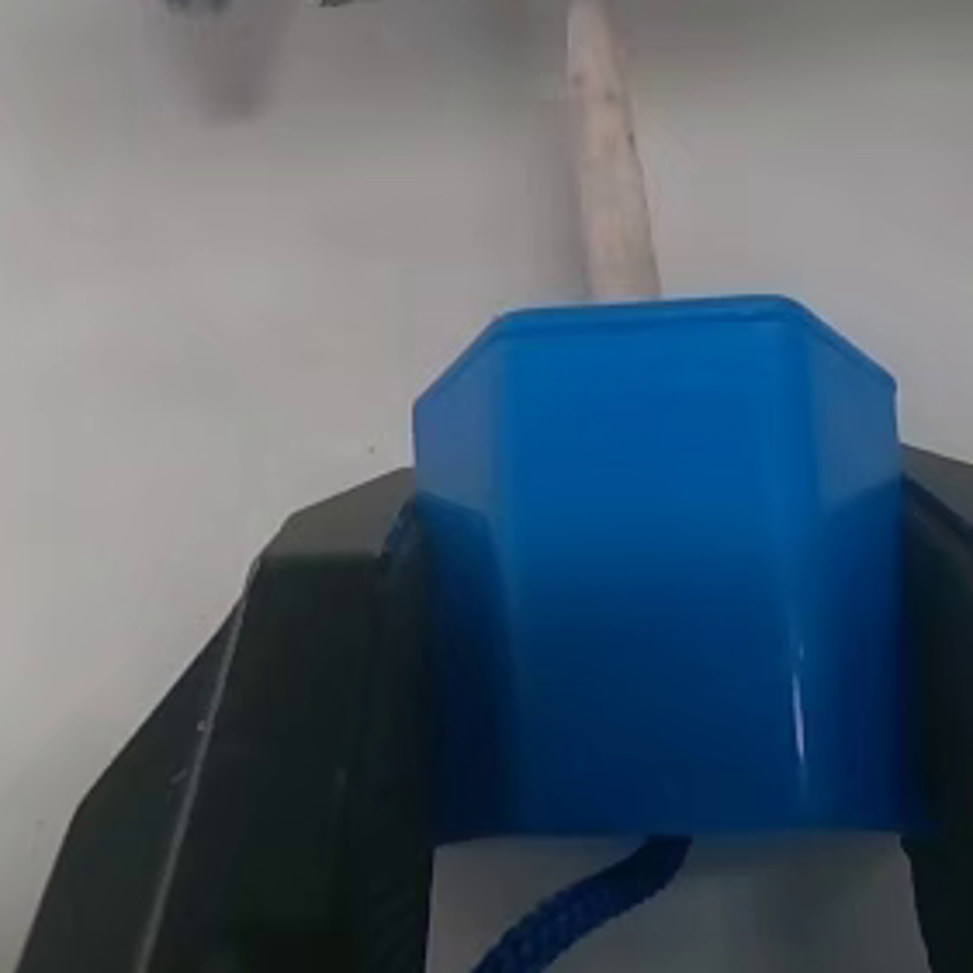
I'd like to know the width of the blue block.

2.8cm or so.

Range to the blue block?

7.8cm from the camera.

